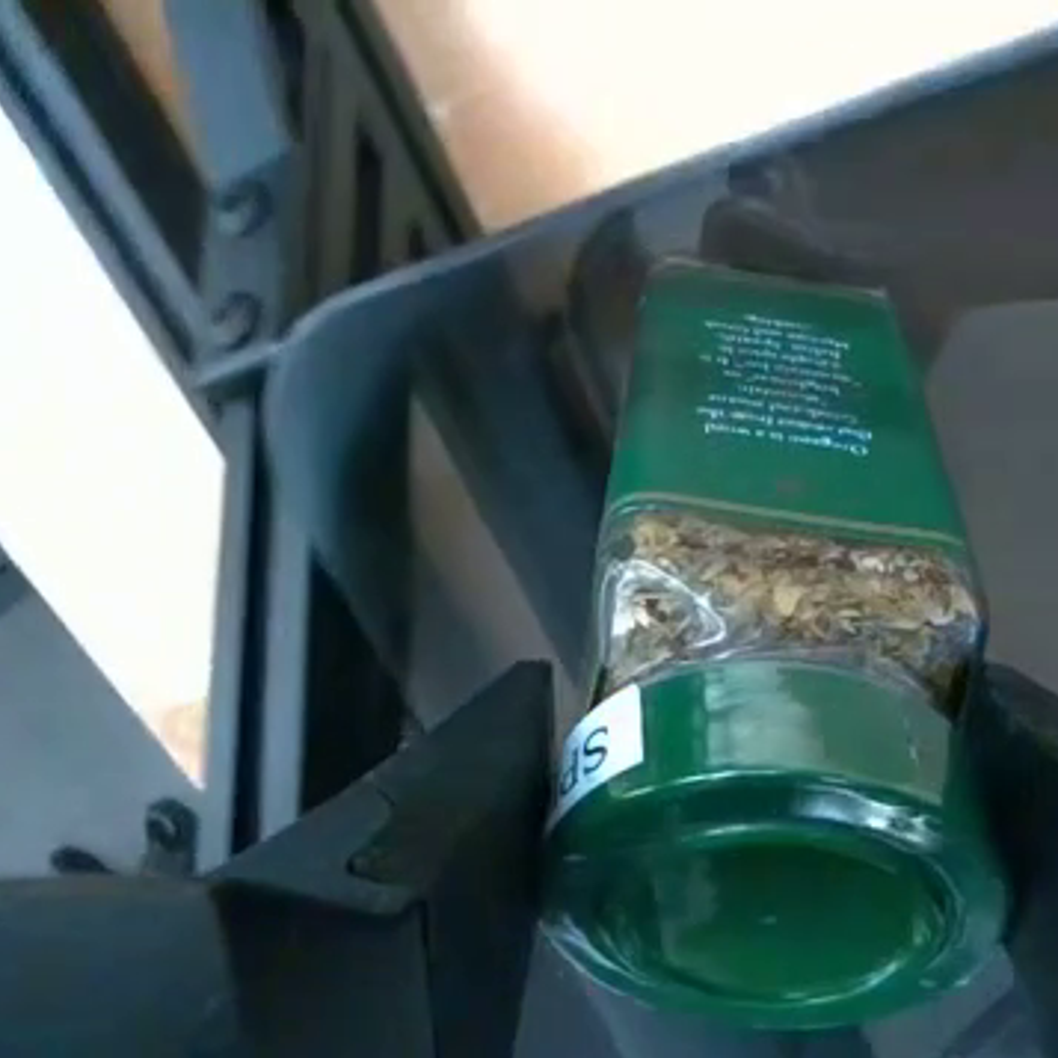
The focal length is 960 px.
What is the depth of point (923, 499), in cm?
10.8
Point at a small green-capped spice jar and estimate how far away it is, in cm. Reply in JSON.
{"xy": [774, 878], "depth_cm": 8.4}
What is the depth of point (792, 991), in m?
0.090
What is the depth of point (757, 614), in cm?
9.4
